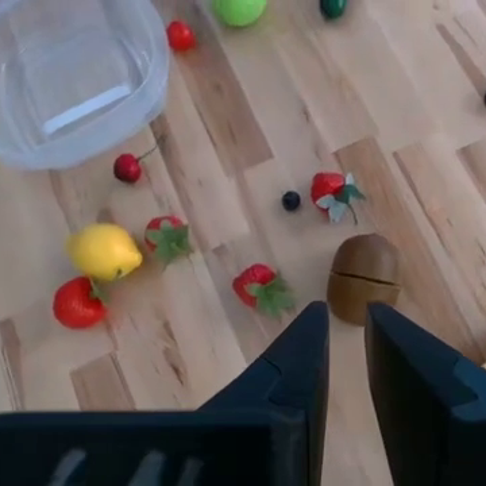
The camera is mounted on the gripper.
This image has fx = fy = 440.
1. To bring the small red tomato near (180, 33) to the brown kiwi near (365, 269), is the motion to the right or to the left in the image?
right
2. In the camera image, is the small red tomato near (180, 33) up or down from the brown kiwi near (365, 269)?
up
